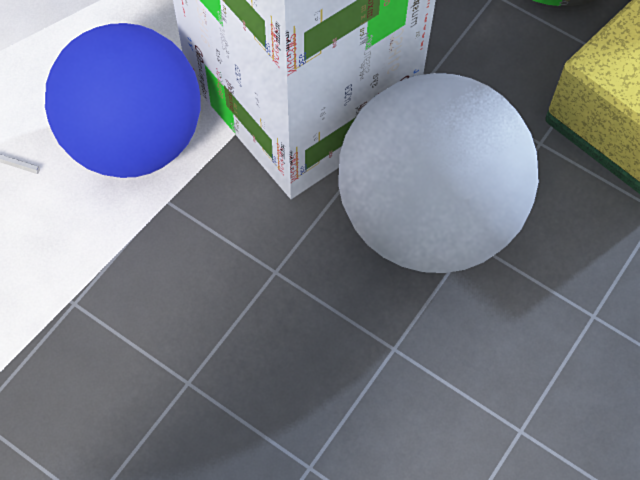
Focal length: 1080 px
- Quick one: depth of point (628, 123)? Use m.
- 0.393 metres
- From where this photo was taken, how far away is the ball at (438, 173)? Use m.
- 0.347 metres
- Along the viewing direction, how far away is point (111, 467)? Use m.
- 0.370 metres
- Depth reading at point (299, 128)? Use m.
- 0.374 metres
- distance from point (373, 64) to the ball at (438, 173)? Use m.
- 0.051 metres
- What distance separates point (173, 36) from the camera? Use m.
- 0.449 metres
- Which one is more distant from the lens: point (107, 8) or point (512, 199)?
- Point (107, 8)
